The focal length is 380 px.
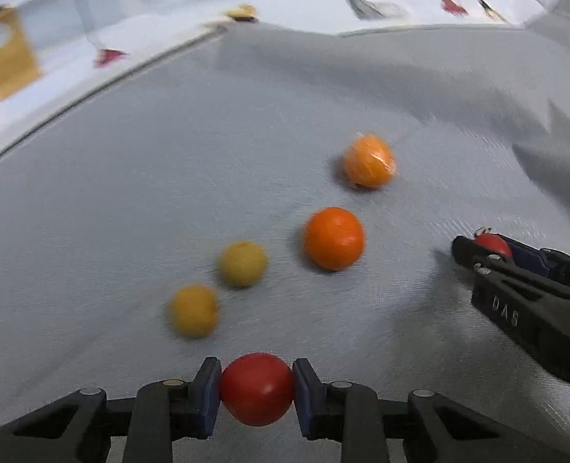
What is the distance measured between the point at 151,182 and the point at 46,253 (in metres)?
0.09

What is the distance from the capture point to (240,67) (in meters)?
0.34

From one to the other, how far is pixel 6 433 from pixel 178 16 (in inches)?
17.86

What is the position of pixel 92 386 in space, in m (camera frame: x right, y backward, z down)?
(-0.103, -0.172, 0.082)

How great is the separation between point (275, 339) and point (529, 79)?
0.55 m

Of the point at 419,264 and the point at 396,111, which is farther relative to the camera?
the point at 396,111

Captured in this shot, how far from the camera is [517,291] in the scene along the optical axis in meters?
0.15

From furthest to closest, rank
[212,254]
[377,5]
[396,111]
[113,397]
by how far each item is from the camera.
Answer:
[377,5], [396,111], [212,254], [113,397]

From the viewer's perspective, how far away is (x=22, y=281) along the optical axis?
0.20 metres

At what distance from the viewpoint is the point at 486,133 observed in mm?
326

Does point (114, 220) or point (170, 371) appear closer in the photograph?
point (170, 371)

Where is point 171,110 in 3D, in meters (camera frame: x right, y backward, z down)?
(-0.094, -0.299, -0.105)

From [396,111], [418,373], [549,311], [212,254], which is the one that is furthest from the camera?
[396,111]

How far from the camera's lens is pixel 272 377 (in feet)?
0.40

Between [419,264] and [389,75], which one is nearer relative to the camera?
[419,264]

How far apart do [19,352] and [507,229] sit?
35.4 centimetres

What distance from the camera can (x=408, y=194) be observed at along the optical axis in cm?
27.4

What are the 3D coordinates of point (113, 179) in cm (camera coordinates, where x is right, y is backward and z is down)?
(-12.4, -25.4, -4.0)

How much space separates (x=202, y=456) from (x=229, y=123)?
241mm

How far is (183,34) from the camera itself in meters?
0.34

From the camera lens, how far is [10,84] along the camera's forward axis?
31.3 cm

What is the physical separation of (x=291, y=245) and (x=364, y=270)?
0.158 ft

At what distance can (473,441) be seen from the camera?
6.4 centimetres
